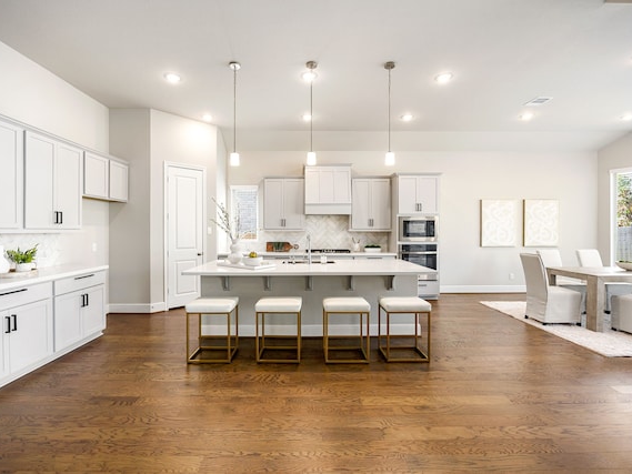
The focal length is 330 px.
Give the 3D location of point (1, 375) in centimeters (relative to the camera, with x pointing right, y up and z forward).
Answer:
(-252, -111, 253)

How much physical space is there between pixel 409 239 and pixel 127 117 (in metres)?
5.17

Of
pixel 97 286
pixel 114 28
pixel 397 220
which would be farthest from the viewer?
pixel 397 220

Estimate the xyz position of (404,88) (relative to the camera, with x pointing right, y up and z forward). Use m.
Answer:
(1.18, 1.99, 4.41)

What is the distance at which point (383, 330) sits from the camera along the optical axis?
155 inches

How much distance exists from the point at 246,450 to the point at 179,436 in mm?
453

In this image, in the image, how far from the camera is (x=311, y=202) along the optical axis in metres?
6.21

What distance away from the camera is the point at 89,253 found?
451 cm

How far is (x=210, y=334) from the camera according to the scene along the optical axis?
3746 mm

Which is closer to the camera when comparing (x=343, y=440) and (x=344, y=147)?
(x=343, y=440)

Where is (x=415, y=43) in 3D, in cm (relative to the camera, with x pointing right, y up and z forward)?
(100, 195, 333)

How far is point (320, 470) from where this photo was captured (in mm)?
1759

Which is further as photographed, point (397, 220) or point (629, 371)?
point (397, 220)

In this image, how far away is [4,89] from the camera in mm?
3231

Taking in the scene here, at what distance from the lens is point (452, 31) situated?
10.3 ft

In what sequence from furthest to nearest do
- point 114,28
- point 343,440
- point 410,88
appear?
point 410,88 > point 114,28 > point 343,440

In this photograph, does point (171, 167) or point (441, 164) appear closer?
point (171, 167)

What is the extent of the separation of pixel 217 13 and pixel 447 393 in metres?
3.69

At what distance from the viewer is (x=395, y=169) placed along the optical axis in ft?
22.1

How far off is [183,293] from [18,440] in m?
3.39

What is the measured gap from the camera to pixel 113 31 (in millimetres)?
3018

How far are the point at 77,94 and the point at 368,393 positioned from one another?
5085 millimetres

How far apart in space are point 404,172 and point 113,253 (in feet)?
17.1
